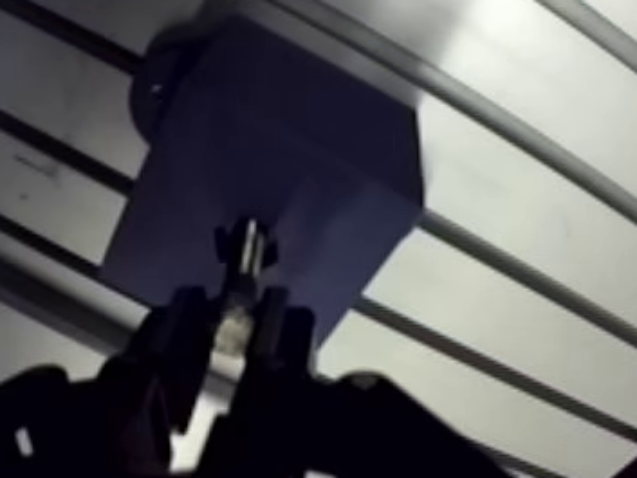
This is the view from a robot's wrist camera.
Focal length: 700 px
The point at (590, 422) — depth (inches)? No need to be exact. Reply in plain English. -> Relative to the camera, the point at (590, 422) sits at a depth of 13 in.
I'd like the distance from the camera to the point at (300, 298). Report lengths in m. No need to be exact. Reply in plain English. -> From the lens, the point at (300, 298) is about 0.21 m away.
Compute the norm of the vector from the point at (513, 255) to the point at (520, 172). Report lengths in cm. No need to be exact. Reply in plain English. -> Measured in 3D, the distance from the point at (513, 255) to the point at (520, 172) is 4 cm.
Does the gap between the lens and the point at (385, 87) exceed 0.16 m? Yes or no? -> yes
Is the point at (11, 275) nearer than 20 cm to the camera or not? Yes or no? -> no
